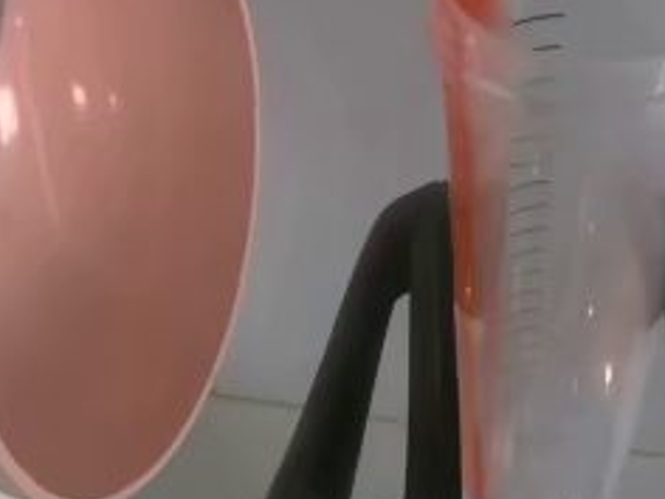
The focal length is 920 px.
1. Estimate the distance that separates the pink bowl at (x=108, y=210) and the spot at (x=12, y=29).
6.1 cm
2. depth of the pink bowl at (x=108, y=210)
28.4 cm
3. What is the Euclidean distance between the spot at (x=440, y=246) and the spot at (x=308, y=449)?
3.8 cm
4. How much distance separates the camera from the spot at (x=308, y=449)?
8.8 cm
